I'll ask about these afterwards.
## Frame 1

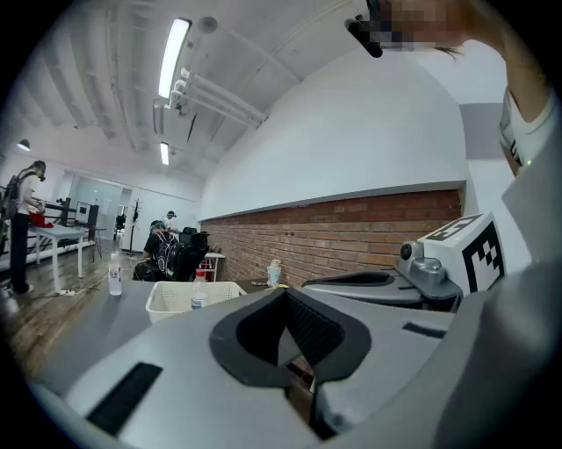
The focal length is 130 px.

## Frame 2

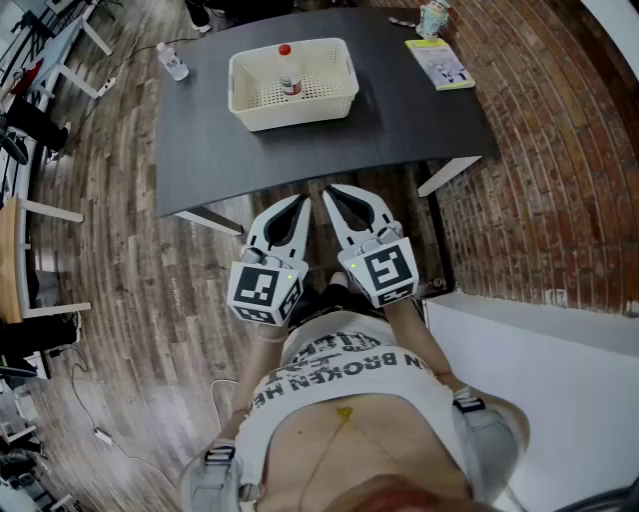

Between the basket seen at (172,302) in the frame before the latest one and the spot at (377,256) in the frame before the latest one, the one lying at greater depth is the spot at (377,256) in the frame before the latest one.
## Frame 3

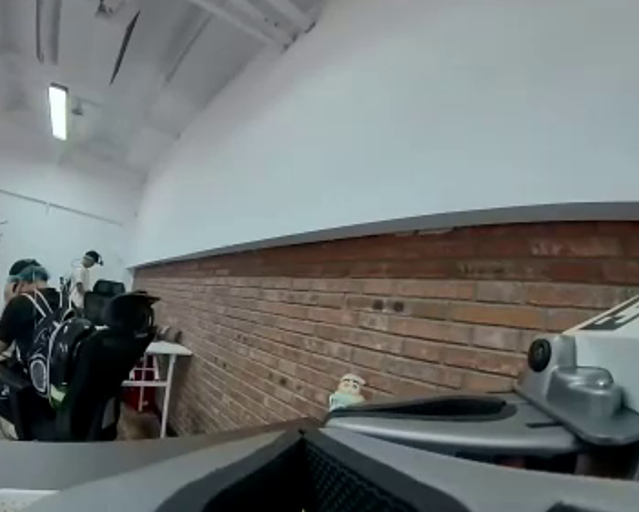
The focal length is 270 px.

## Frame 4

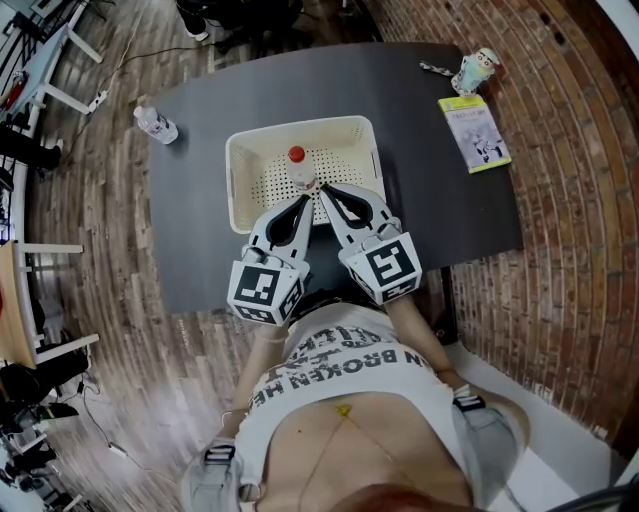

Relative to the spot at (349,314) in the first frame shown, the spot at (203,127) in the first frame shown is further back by 2209 millimetres.
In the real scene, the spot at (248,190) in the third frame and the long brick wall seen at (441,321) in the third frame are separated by 1118 millimetres, point to point.
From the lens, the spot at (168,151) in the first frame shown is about 2456 millimetres away.
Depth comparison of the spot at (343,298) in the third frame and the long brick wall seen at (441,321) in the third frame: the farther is the spot at (343,298) in the third frame.
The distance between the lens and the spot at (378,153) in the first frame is 569 millimetres.
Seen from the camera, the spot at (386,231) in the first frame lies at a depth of 604 millimetres.
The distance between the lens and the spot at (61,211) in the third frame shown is 3248 millimetres.
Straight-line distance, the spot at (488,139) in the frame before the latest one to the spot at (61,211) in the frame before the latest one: 5105 millimetres.
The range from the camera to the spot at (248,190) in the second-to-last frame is 1412 millimetres.
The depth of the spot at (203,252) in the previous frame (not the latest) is 1697 millimetres.
